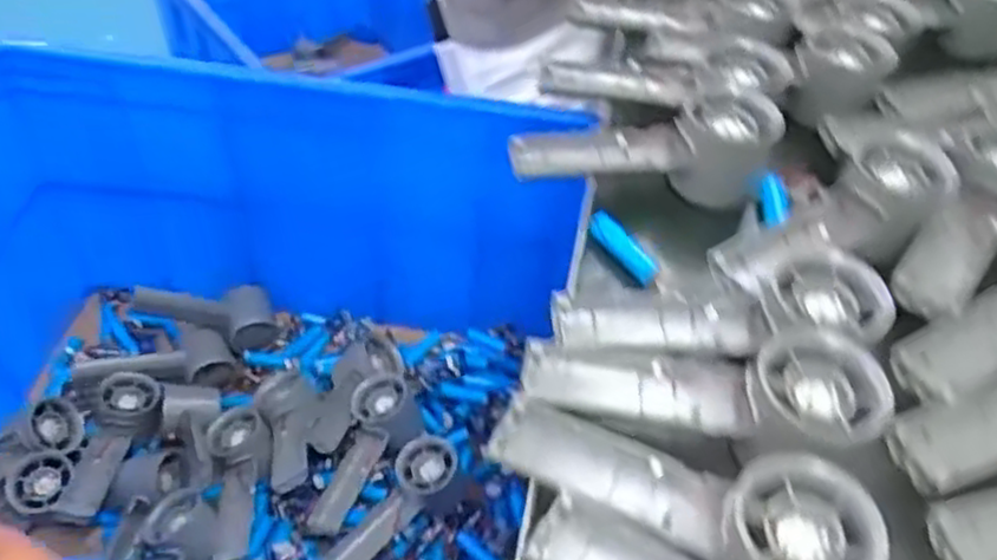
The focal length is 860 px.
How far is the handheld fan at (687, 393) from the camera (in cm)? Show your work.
Endpoints: (523, 366), (892, 389)
True span ≈ 17.3 cm
Apparent span = √((892 − 523)² + (389 − 366)²) = 370 px
Distance from the camera = focal length × true span ÷ apparent span = 860 × 17.3 ÷ 370 = 40.2 cm
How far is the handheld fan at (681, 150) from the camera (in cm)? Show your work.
Endpoints: (514, 174), (784, 121)
True span ≈ 16.9 cm
Apparent span = √((784 − 514)² + (174 − 121)²) = 275 px
Distance from the camera = focal length × true span ÷ apparent span = 860 × 16.9 ÷ 275 = 52.9 cm
